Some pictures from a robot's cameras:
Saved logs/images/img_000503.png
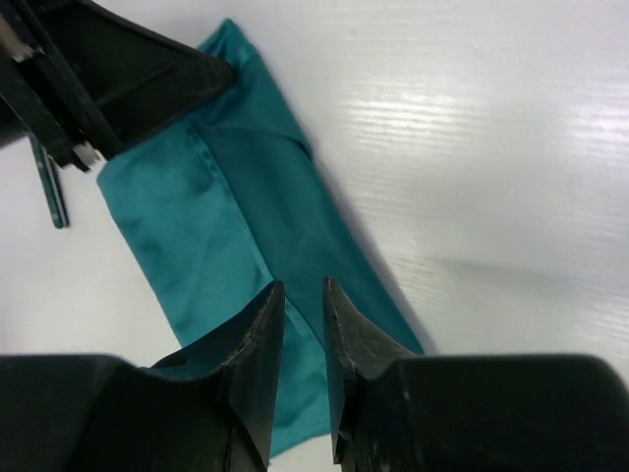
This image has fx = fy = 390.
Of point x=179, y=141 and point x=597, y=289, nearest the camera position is point x=597, y=289.
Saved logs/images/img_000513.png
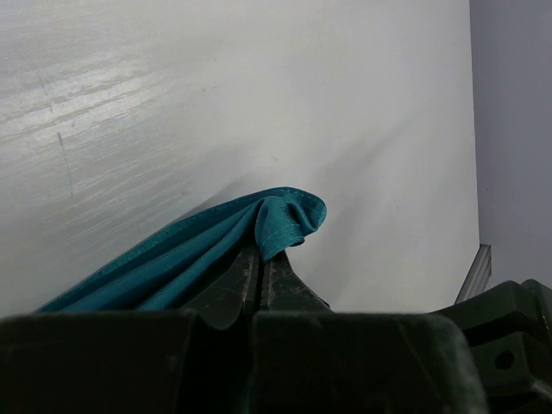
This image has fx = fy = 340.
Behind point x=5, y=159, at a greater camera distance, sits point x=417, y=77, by 232 mm.
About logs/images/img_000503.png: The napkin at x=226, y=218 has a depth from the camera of 247 mm.
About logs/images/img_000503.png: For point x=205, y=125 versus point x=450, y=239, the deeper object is point x=205, y=125.
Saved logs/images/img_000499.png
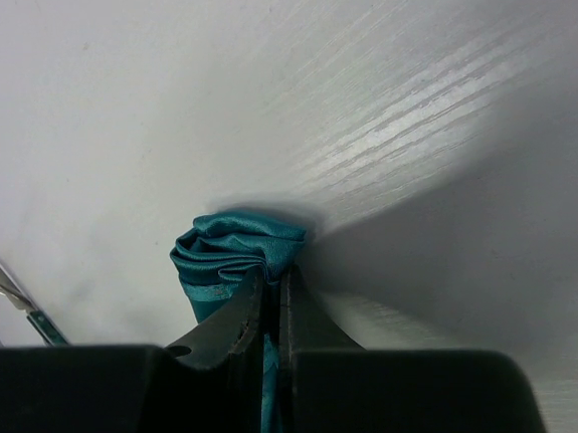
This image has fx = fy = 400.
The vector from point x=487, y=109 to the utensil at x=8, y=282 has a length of 489 mm.
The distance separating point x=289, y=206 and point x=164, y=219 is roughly 82 mm.
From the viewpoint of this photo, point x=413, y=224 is 118 mm away.
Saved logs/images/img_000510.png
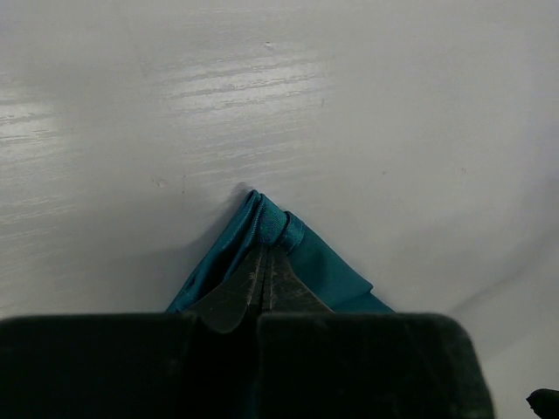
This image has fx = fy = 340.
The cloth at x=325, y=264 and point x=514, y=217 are 163 mm apart.
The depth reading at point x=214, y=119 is 131 mm.
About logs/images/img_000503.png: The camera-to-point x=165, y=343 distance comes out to 313 mm.
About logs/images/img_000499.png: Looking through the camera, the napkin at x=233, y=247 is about 152 mm away.
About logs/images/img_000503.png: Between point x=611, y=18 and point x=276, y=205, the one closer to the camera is point x=611, y=18.
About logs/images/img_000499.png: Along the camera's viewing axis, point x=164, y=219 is 198 mm out.
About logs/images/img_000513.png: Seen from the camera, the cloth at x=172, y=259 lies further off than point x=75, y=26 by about 27 mm.
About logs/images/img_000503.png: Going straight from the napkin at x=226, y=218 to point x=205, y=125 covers 59 mm.
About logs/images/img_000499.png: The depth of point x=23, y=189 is 300 mm.
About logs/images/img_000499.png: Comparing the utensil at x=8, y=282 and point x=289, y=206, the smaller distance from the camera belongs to point x=289, y=206.
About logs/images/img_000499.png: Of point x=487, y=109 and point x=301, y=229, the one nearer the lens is point x=487, y=109.
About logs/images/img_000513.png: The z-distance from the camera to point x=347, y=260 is 263 mm.
